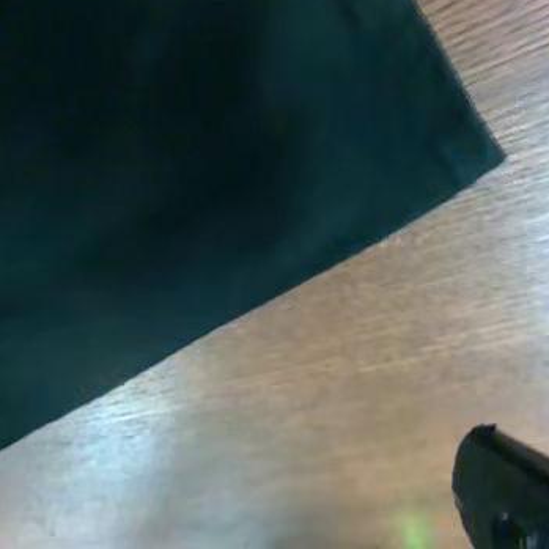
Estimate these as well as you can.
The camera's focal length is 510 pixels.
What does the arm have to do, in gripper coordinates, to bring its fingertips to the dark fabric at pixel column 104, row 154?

left 4.0 centimetres, up 3.3 centimetres, forward 10.0 centimetres

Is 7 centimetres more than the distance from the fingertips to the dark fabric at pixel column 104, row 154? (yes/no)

no

